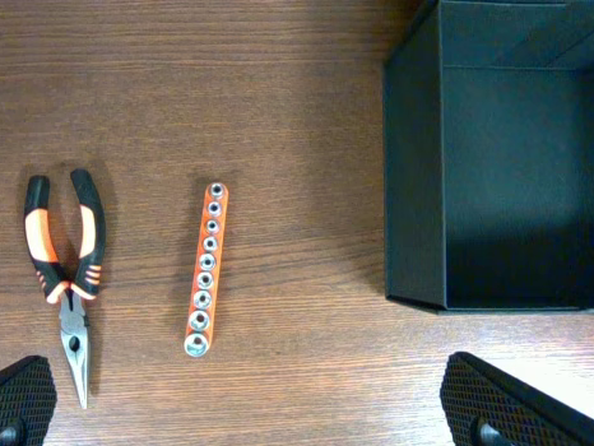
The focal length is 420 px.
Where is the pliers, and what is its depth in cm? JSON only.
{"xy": [64, 291], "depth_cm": 28.5}
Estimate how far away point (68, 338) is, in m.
0.28
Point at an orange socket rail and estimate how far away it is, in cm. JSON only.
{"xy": [214, 210], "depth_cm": 29.3}
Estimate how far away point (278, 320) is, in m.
0.30
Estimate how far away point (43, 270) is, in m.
0.28
